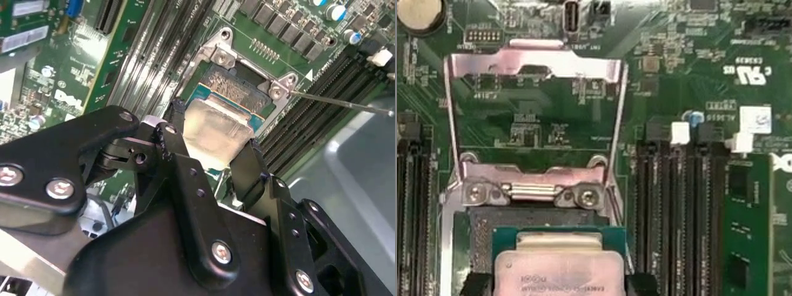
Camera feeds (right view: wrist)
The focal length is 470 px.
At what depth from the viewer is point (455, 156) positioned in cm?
19.3

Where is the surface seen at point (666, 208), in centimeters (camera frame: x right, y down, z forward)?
(2.9, 2.5, 20.2)

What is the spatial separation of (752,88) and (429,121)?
0.457ft

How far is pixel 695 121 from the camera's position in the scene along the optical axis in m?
0.202

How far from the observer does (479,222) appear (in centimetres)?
19.2

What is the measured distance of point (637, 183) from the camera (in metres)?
0.201

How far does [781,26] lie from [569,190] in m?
0.113

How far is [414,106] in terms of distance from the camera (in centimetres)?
19.2

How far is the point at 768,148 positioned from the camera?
21.0 cm

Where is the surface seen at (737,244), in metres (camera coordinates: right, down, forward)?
(0.054, 0.037, 0.190)

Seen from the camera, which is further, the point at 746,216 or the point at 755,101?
the point at 755,101

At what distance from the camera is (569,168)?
0.198 meters

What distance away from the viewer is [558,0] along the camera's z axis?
0.651 feet

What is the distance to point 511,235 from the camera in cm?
16.0

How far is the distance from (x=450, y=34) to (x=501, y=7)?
0.025 meters

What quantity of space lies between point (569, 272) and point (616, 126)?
0.225 feet

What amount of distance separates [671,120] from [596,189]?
4.4cm

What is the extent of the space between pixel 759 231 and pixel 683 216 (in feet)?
0.107

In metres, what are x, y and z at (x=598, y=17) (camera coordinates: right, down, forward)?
(0.002, -0.055, 0.195)
